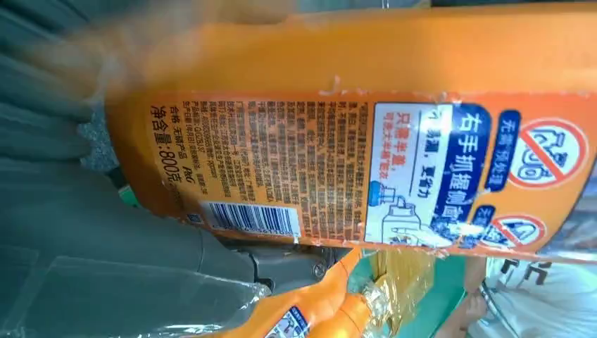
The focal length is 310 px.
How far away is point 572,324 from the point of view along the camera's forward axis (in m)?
0.795

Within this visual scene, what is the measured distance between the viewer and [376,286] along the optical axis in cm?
39.9

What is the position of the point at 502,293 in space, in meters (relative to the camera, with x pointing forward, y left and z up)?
(0.906, -0.613, -0.368)

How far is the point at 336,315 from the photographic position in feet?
1.152

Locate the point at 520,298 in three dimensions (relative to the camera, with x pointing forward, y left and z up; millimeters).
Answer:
(872, -644, -371)

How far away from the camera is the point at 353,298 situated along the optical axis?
0.373 meters

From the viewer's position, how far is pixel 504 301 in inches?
35.58

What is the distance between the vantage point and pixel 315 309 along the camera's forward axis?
26.9 centimetres

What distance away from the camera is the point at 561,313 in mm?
808

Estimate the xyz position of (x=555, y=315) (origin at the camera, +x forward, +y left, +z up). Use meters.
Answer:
(0.817, -0.695, -0.393)

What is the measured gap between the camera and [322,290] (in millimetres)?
272

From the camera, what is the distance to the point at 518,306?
0.878 metres
